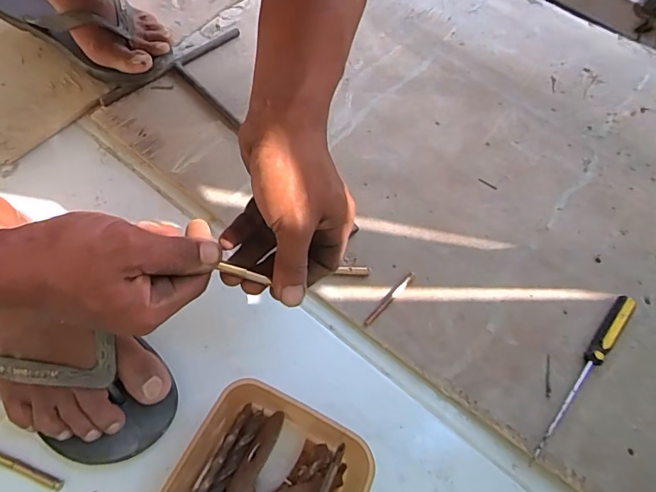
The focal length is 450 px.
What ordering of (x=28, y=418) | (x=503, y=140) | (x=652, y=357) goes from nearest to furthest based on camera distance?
(x=28, y=418), (x=652, y=357), (x=503, y=140)

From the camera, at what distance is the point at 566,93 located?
0.589 metres

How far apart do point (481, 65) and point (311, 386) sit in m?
0.466

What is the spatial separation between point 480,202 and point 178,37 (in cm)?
42.5

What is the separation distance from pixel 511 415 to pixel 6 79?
0.640m

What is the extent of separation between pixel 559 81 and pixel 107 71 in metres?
0.566

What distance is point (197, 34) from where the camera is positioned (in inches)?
21.91

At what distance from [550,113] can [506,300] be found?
0.269 metres

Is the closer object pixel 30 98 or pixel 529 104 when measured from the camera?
pixel 30 98

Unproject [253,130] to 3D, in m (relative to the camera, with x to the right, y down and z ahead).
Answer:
(-0.049, -0.076, 0.287)

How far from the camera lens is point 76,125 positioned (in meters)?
0.484

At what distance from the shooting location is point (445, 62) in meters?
0.587

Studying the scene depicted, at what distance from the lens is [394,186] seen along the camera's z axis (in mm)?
490

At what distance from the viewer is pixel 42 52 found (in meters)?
0.515

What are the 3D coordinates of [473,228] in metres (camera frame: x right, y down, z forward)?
(0.152, -0.019, 0.484)

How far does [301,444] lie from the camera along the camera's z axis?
14.51 inches

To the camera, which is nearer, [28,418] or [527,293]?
[28,418]

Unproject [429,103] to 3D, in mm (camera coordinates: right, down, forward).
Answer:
(124, -176, 555)

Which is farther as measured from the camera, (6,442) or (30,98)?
(30,98)

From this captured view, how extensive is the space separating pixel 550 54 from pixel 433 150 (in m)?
0.256

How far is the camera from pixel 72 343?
332 millimetres

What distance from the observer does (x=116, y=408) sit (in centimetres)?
34.4

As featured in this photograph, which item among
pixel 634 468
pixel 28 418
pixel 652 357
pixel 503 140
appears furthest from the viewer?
pixel 503 140
